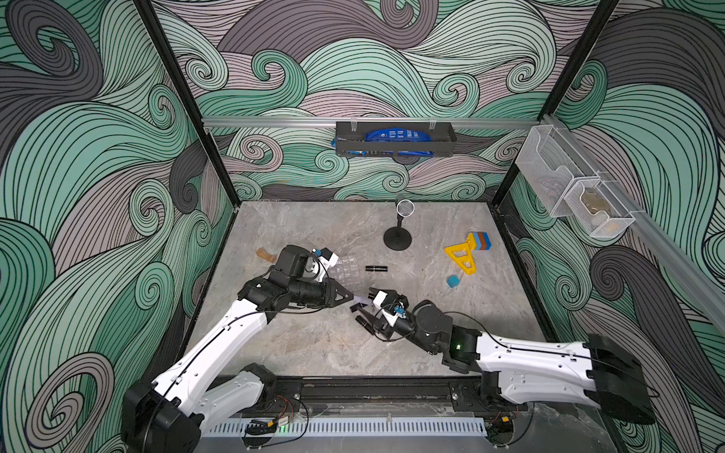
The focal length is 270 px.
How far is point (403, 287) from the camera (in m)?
0.960
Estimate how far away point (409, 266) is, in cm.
102.6
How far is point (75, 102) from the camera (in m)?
0.557
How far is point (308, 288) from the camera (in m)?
0.631
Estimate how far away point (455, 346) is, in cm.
57.4
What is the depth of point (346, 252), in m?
1.059
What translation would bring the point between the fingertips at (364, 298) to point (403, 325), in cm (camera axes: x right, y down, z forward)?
8.5, 3.9, -8.4
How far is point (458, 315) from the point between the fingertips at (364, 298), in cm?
22.9
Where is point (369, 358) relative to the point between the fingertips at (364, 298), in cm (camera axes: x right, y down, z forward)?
1.8, 21.0, 11.3
